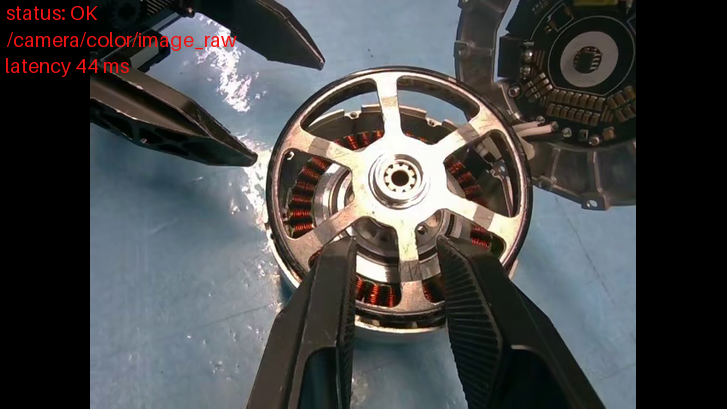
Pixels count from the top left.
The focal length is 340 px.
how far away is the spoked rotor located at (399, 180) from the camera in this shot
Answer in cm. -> Depth: 10.4 centimetres.
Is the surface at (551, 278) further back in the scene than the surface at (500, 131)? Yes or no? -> Yes.
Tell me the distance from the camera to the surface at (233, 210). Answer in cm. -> Maybe 15.7 centimetres.
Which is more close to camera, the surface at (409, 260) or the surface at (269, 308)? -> It looks like the surface at (409, 260) is nearer.
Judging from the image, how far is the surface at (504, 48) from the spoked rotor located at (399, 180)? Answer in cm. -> roughly 6.7 centimetres
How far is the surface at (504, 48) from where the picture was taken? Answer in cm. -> 12.2 centimetres.
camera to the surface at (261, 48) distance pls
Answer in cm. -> About 17.3 centimetres from the camera.
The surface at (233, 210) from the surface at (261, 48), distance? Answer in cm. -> Close to 8.6 centimetres.
